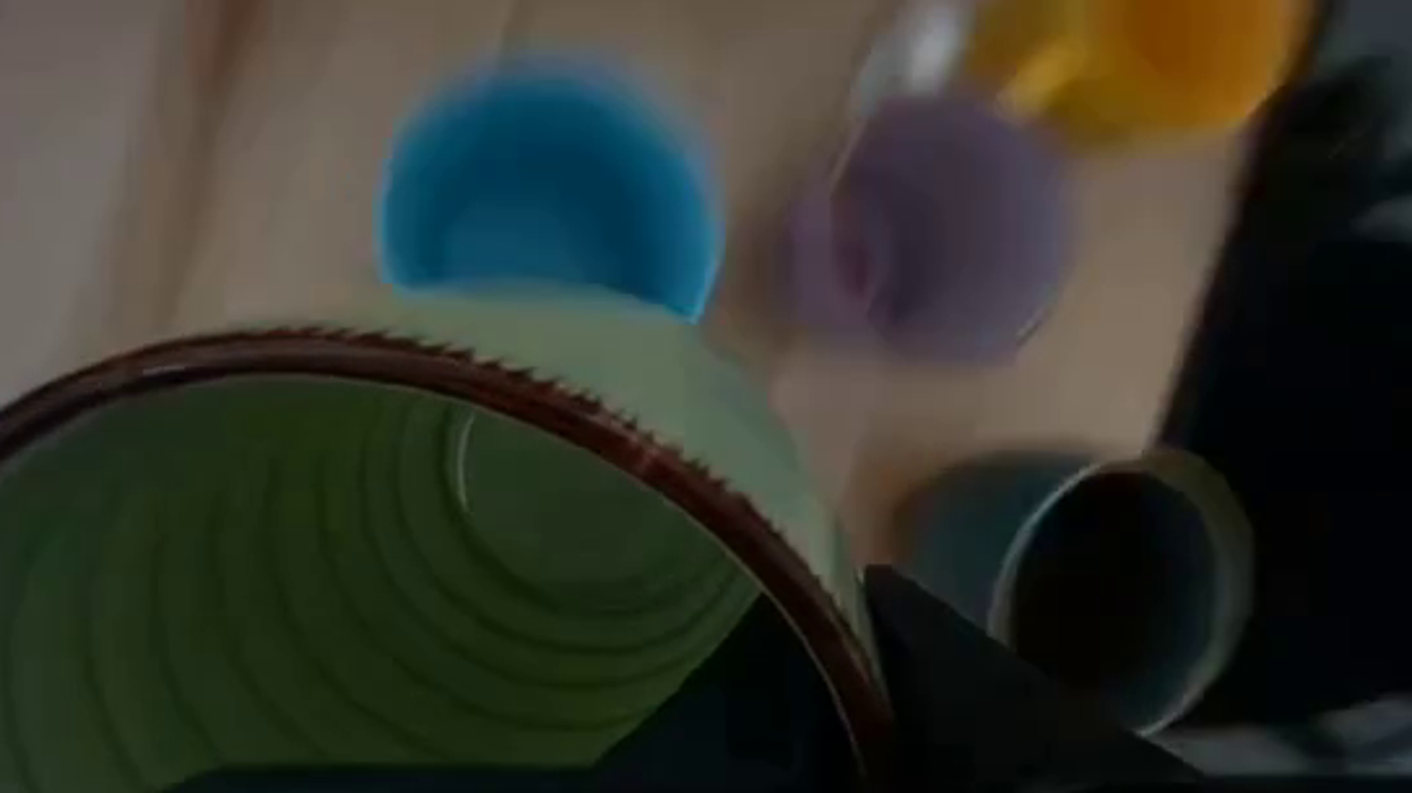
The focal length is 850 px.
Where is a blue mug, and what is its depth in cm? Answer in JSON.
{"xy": [544, 191], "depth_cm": 25.0}
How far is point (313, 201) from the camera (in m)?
0.281
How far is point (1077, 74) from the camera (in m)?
0.278
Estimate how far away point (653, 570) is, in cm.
15.9
